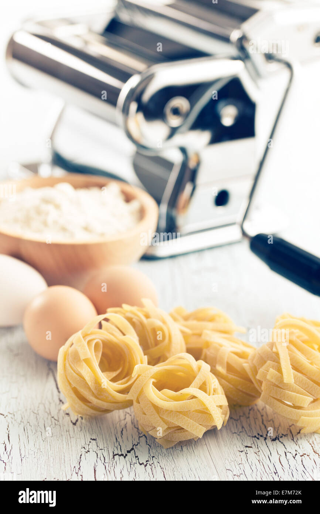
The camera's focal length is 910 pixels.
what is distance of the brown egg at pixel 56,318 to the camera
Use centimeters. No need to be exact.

Approximately 58 centimeters.

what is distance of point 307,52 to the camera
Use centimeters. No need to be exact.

Approximately 74 centimeters.

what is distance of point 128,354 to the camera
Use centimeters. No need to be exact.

Approximately 55 centimeters.

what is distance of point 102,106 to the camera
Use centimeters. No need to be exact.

Approximately 71 centimeters.

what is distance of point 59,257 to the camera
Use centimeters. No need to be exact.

Approximately 65 centimeters.

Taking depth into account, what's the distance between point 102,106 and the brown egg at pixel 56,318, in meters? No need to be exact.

0.20 meters

